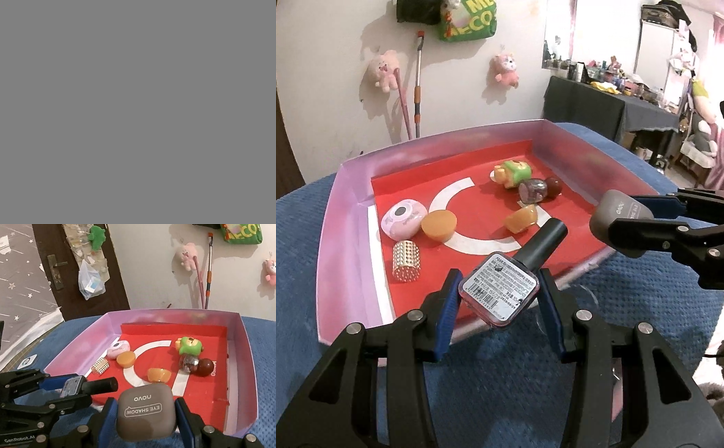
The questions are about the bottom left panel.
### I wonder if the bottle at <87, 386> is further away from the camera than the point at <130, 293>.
No.

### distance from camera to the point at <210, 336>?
Approx. 287 mm.

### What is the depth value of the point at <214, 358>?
Approx. 239 mm.

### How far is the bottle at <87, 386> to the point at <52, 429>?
Approx. 138 mm.

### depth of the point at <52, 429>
Approx. 187 mm.

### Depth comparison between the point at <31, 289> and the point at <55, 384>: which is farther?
The point at <31, 289>.

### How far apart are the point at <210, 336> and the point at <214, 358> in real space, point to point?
Approx. 63 mm.

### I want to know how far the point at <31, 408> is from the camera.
Approx. 105 mm.

